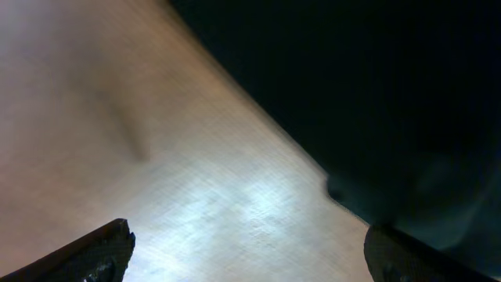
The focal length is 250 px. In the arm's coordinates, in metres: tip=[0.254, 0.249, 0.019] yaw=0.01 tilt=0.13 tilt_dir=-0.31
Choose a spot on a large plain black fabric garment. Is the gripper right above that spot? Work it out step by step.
Large plain black fabric garment: pixel (369, 74)
Spot straight below the gripper: (240, 186)
Offset right in the picture ~ 0.052 m
Offset up in the picture ~ 0.052 m
Picture right, in the arm's axes = (cos(yaw), sin(yaw)) = (cos(0.01), sin(0.01)) = (1.000, 0.010)
Picture up, in the arm's axes = (-sin(yaw), cos(yaw)) = (-0.010, 1.000)
Move = offset right * picture right + offset up * picture up = 0.052 * (1.000, 0.010) + 0.052 * (-0.010, 1.000) = (0.051, 0.053) m
Goal = tip + move = (0.254, 0.249) + (0.051, 0.053) = (0.305, 0.302) m
Length of the move = sqrt(0.051**2 + 0.053**2) = 0.074 m
Lined up (within 0.02 m)? 0.074 >= 0.02, so no
